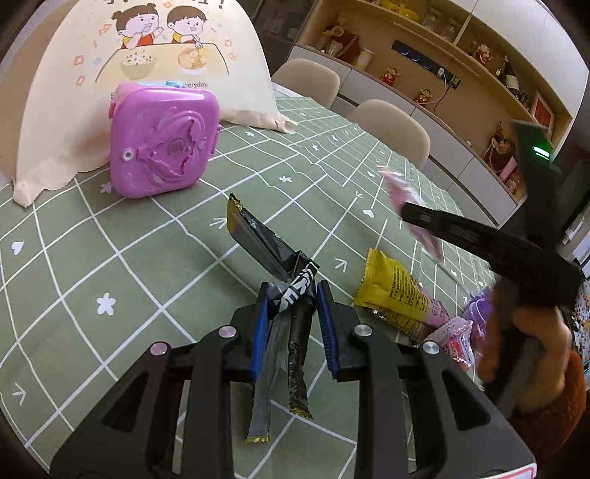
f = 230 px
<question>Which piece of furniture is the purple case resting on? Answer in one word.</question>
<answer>Table</answer>
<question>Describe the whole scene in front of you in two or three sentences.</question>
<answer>My black gripper is holding a twisted, dark, shiny wrapper above a table covered with a green cloth patterned with white lines. A purple case and several colourful wrappers are also on the table, and another black gripper-like device with a hand near it is on the right. Behind the table are beige chairs and a cabinet with shelves of ornaments.</answer>
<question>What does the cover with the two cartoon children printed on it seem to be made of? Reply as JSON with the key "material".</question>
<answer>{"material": "fabric"}</answer>
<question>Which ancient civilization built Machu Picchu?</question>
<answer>Machu Picchu was built by the Inca.</answer>
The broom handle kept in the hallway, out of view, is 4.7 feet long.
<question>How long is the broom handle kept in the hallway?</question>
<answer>The broom handle is 4.7 feet long.</answer>
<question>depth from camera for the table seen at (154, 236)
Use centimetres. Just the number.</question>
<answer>13.4</answer>
